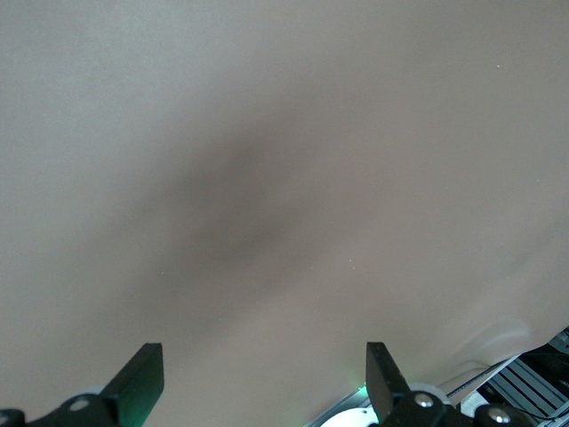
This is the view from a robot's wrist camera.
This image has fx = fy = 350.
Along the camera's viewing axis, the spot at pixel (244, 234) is 17.4 in out.
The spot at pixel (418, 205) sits 20.0 in from the camera.
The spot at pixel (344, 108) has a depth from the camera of 16.6 in.
